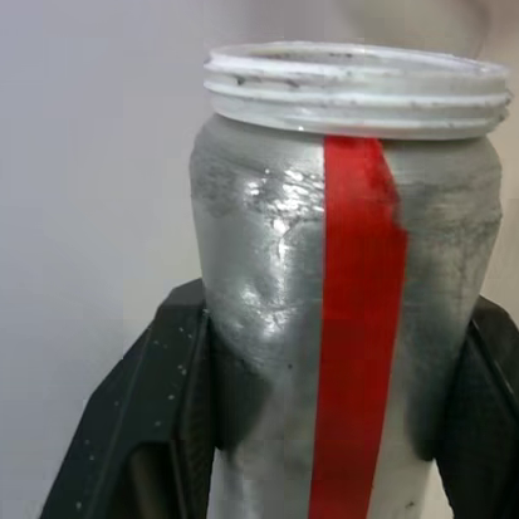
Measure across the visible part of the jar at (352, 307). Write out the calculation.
Actual span ≈ 3.6 cm
Edges: (207, 296), (468, 316)
Span in pixels = √((468 - 207)² + (316 - 296)²) = 262 px
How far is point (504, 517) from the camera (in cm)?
6.4
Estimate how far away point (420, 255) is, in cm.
6.0
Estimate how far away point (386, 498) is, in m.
0.077
